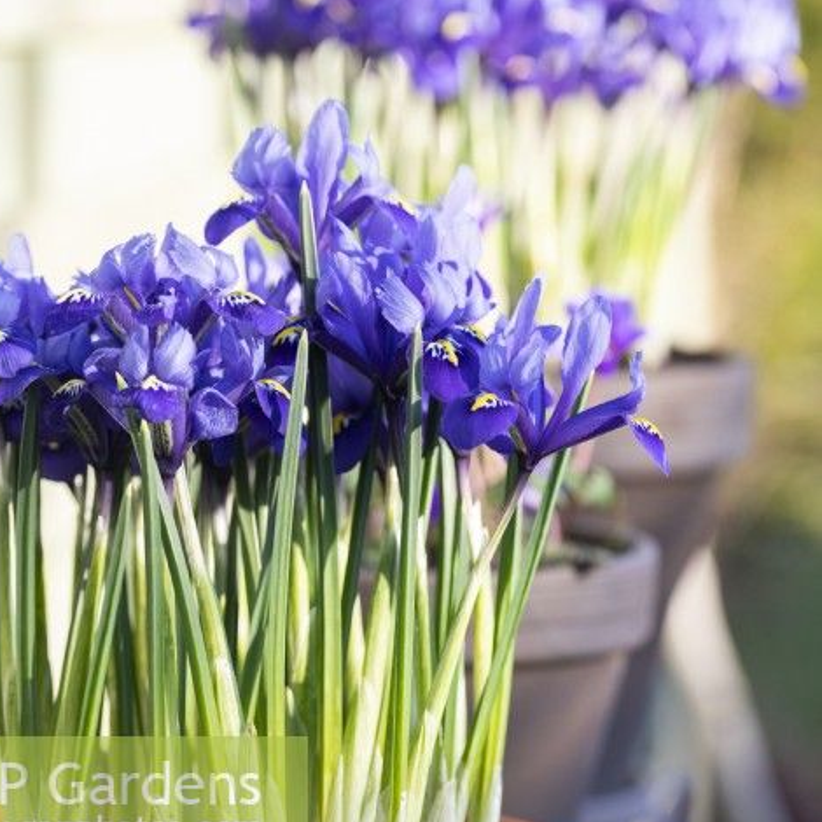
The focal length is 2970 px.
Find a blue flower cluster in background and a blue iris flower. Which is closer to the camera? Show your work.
Blue flower cluster in background: at (509, 4), depth ~ 98.7 cm
Blue iris flower: at (530, 394), depth ~ 65.8 cm
Depths: 65.8 < 98.7
Closer to the camera: blue iris flower
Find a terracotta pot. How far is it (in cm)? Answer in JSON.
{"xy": [674, 504], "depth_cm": 109.3}
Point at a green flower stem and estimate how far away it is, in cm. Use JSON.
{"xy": [322, 534], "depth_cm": 67.5}
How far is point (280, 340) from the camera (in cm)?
66.3
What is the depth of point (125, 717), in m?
0.692
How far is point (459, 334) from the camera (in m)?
0.654
